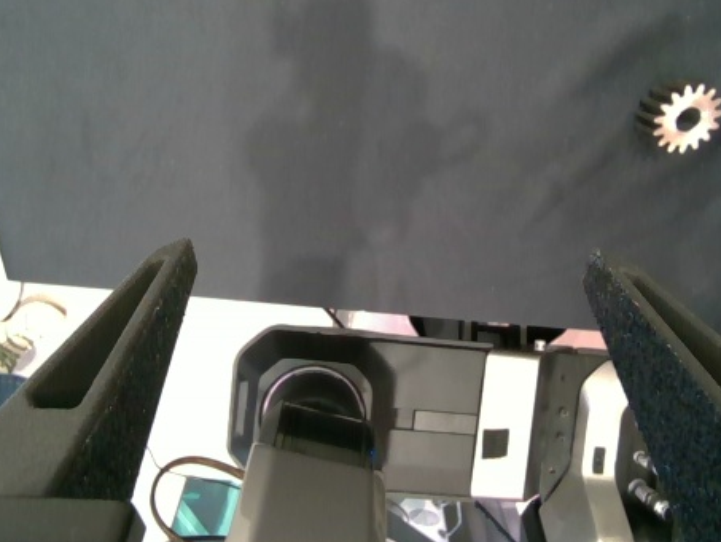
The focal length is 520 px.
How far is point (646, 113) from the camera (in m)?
0.33
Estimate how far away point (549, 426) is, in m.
0.51
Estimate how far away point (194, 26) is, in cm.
31.7
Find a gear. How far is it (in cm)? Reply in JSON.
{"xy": [677, 115], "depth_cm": 32.1}
